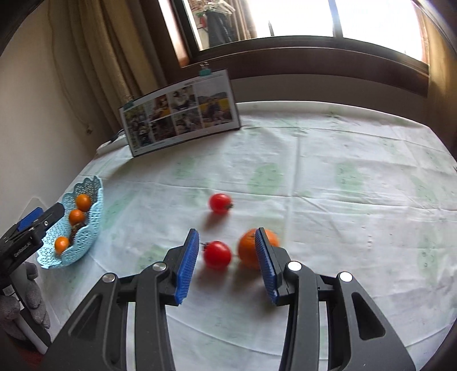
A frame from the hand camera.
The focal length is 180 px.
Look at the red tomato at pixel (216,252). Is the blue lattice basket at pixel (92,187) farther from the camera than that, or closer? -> farther
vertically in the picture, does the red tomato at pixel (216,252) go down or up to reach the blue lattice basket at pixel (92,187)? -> up
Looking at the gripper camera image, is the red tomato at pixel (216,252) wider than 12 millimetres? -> yes
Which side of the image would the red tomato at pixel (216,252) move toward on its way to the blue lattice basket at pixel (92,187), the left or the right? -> left
